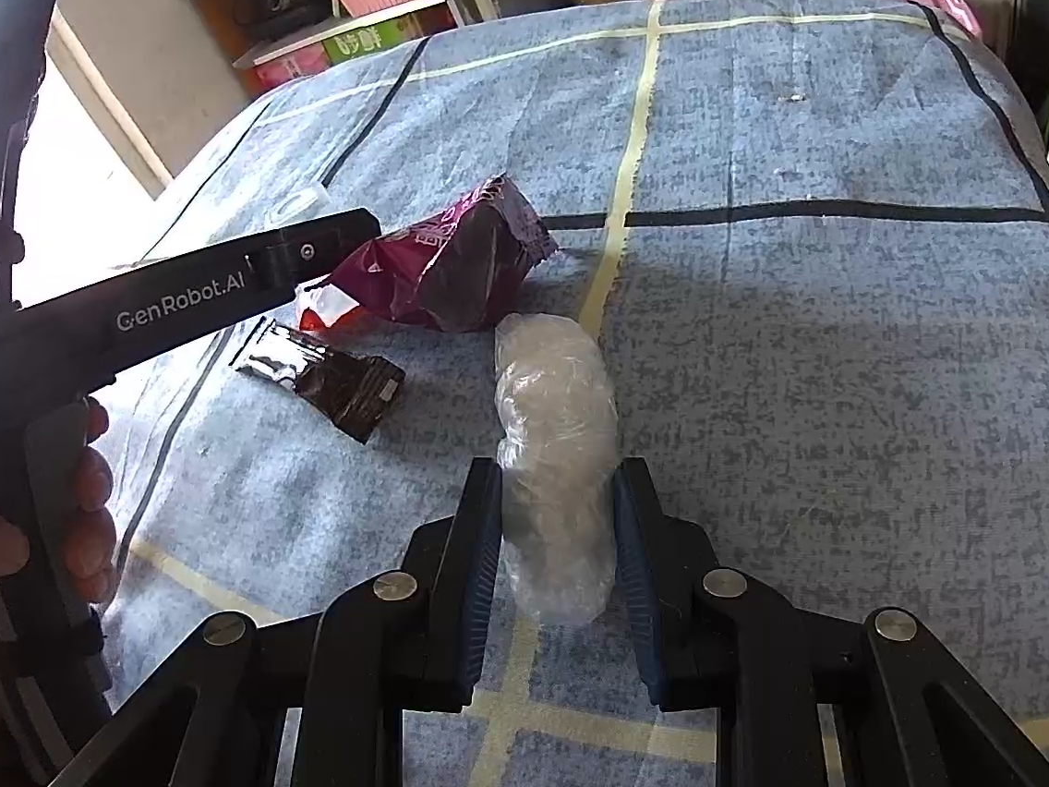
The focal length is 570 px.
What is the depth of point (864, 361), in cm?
13.0
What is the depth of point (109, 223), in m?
1.645
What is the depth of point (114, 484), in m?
0.193
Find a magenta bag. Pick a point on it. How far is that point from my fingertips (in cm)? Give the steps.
Where the fingertips would meet: pixel (557, 493), depth ≈ 12.9 cm
Magenta bag: pixel (451, 272), depth ≈ 14.4 cm
Ahead = object depth − fingertip depth = 14.4 − 12.9 = 1.5 cm
Right of the fingertips ≈ -2.7 cm
Down from the fingertips ≈ -5.3 cm
Total distance = √(ahead² + right² + down²) = √(1.5² + (-2.7)² + (-5.3)²) = 6.1 cm
